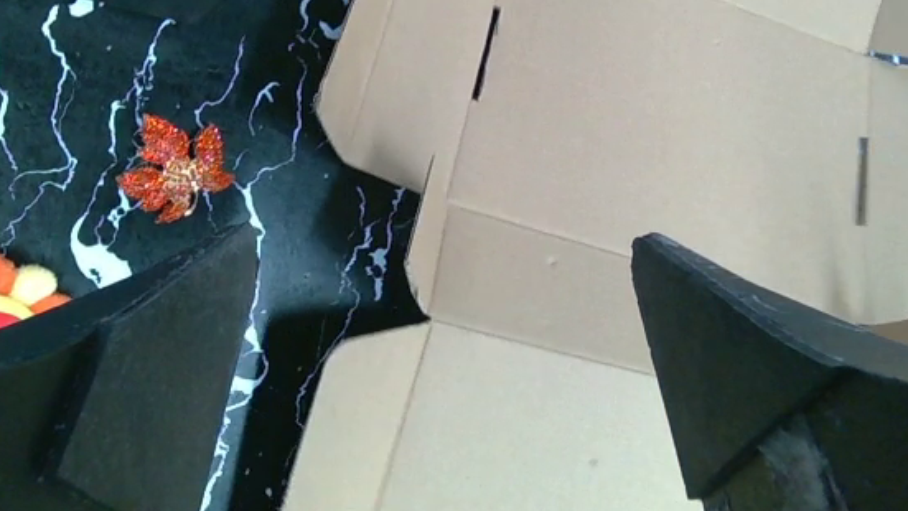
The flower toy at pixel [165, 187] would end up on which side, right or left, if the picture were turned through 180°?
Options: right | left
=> right
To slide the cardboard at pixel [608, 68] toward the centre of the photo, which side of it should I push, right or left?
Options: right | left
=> right
